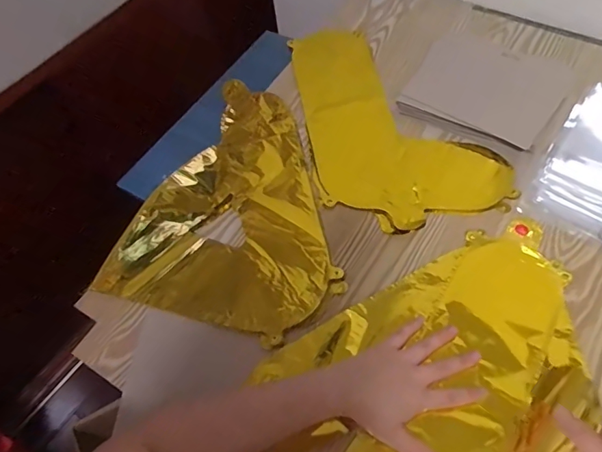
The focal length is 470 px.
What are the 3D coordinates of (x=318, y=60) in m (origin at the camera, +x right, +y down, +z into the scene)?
(0.028, -0.268, 0.755)

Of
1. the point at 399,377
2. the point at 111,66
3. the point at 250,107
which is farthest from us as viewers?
the point at 111,66

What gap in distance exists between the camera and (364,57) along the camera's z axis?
2.479 ft

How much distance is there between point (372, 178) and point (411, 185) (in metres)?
0.053

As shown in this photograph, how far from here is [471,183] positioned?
615mm

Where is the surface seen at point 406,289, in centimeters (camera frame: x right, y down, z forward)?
(12.3, 7.4, 54.8)

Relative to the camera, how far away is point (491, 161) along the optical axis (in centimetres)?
62.7

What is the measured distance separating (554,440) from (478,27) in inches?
24.77

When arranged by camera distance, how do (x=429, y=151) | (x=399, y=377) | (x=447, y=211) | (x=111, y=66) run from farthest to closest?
(x=111, y=66)
(x=429, y=151)
(x=447, y=211)
(x=399, y=377)

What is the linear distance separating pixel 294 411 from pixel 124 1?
0.944 metres

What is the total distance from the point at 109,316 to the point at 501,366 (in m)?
0.450

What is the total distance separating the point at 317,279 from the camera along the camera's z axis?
55.6 centimetres

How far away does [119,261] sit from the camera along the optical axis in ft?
1.956

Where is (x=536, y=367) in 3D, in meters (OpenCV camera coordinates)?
(0.245, 0.147, 0.485)

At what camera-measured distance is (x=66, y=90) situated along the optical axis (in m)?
0.921

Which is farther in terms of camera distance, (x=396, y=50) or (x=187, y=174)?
(x=396, y=50)

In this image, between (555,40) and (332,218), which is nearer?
(332,218)

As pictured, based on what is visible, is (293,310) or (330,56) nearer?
(293,310)

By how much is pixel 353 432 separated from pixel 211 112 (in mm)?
557

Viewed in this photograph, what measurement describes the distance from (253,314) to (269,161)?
227 mm

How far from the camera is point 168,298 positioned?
22.25 inches

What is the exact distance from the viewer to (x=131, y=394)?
51.2 cm

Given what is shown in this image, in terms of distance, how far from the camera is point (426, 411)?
470 mm
